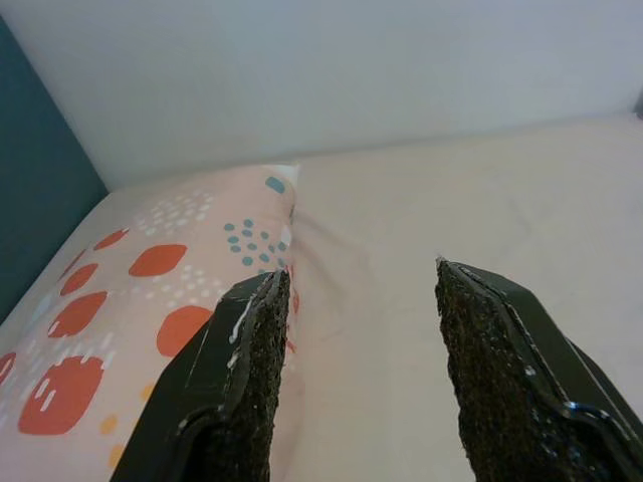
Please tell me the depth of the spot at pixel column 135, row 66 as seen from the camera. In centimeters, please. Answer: 88.8
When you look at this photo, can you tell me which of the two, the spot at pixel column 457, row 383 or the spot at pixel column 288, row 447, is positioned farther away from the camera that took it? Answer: spot at pixel column 288, row 447
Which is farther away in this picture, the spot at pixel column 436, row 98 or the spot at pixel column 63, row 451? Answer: spot at pixel column 436, row 98
